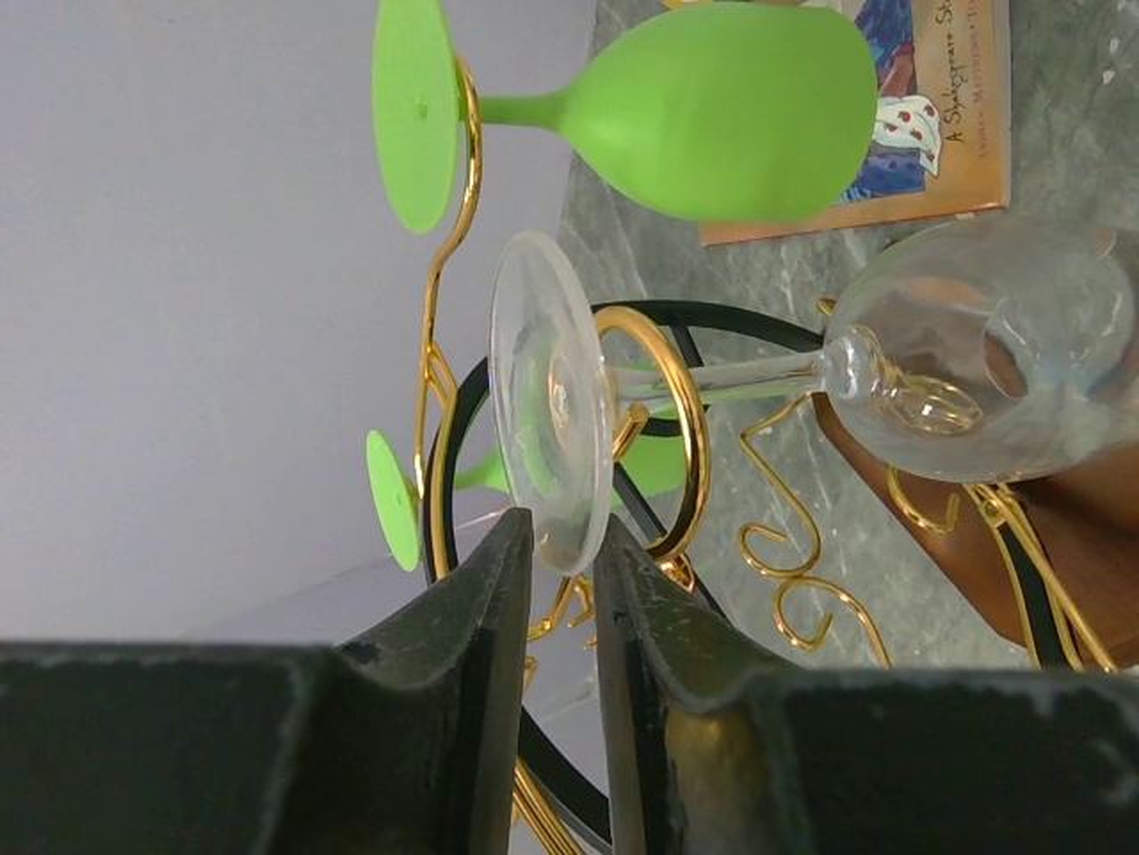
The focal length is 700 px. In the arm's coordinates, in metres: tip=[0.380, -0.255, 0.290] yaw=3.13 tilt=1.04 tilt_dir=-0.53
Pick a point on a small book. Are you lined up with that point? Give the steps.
Small book: at (938, 159)
Going straight down, the gripper lands at: (573, 520)
Gap right in the picture: about -0.092 m (as if seen from straight overhead; perspective puts the point's pixel right of the landing spot)
Gap up in the picture: about 0.059 m
Picture right, in the arm's axes = (cos(yaw), sin(yaw)) = (cos(3.13), sin(3.13)) = (-1.000, 0.012)
Picture up, in the arm's axes = (-sin(yaw), cos(yaw)) = (-0.012, -1.000)
Move = gap right * picture right + gap up * picture up = -0.092 * (-1.000, 0.012) + 0.059 * (-0.012, -1.000) = (0.091, -0.060) m
Target = tip + move = (0.380, -0.255) + (0.091, -0.060) = (0.471, -0.315) m
Length of the move = sqrt(0.091^2 + (-0.060)^2) = 0.109 m
Lined up (within 0.02 m)? 0.109 >= 0.02, so no
